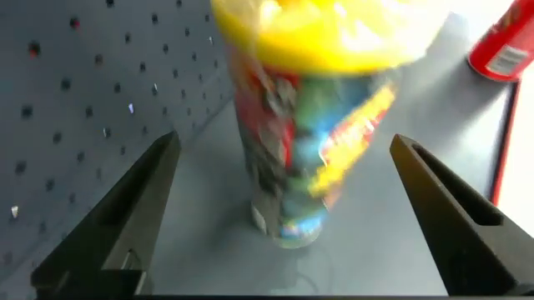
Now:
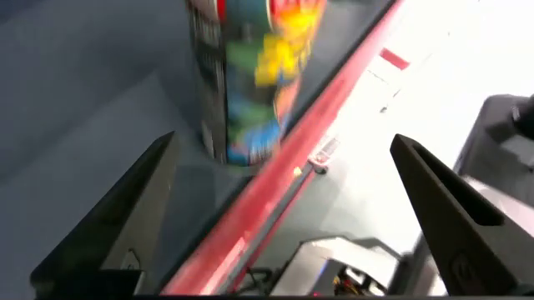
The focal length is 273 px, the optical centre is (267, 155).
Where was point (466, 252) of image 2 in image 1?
on the gripper
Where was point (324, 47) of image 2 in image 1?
hidden
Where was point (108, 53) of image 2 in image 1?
[238, 238]
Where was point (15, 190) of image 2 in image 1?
out of view
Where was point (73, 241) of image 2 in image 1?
on the gripper
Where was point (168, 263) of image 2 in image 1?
out of view
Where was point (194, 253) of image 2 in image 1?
out of view
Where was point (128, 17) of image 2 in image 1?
[246, 186]
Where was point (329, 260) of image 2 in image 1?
out of view
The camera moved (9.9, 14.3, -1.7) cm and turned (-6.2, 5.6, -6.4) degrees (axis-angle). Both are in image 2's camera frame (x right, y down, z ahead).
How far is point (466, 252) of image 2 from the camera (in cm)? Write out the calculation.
Match in image 1: it moves with the camera, so can't triangulate
Depth: about 8.0 cm
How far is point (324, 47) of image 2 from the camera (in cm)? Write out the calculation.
Match in image 1: hidden, so can't triangulate
Depth: about 29.6 cm
